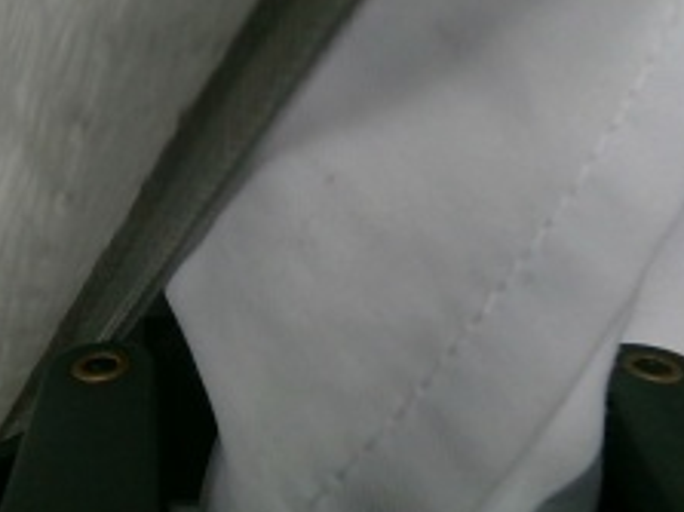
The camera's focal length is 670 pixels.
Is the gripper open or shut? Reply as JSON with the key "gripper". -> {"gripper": "open"}
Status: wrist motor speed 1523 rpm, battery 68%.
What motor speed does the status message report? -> The reported wrist motor speed is 1523 rpm.
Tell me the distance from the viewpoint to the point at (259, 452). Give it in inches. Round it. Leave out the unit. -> 3
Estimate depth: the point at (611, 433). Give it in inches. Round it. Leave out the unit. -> 3
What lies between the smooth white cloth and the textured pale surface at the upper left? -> A dark grey strip runs diagonally between them.
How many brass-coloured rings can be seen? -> Two rings
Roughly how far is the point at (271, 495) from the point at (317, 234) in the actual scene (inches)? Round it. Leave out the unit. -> 1
